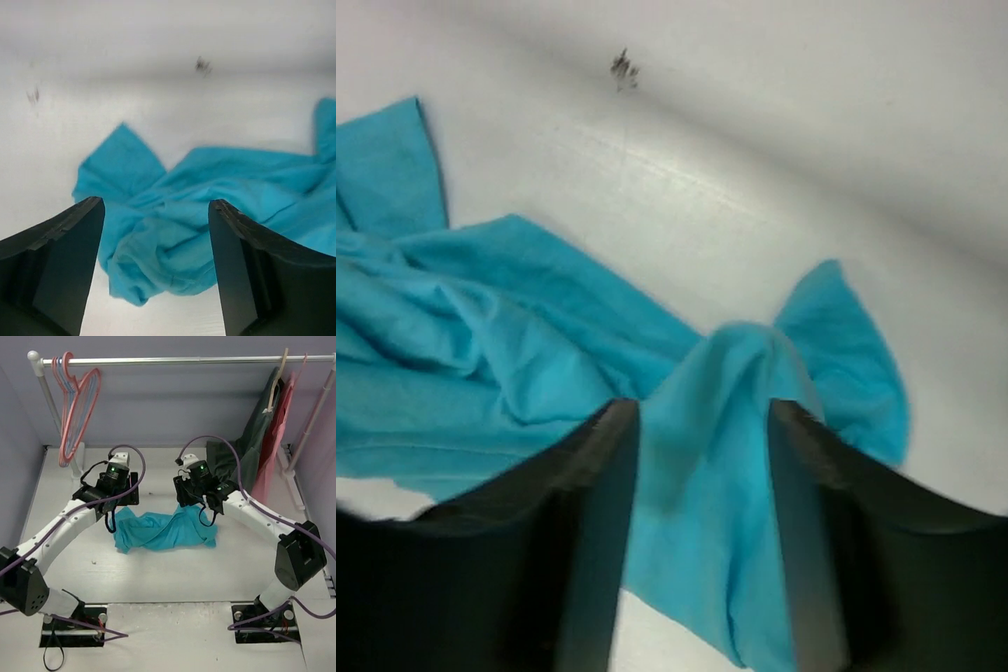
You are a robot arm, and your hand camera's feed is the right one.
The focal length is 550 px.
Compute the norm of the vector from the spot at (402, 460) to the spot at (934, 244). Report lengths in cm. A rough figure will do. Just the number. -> 29
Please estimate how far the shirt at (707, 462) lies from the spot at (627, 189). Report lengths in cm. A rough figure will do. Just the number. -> 15
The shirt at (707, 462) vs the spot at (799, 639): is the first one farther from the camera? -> Yes.
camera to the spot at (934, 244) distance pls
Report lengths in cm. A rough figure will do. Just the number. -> 27
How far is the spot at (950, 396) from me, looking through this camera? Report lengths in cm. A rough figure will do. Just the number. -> 27
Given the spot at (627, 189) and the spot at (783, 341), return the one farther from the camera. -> spot at (627, 189)
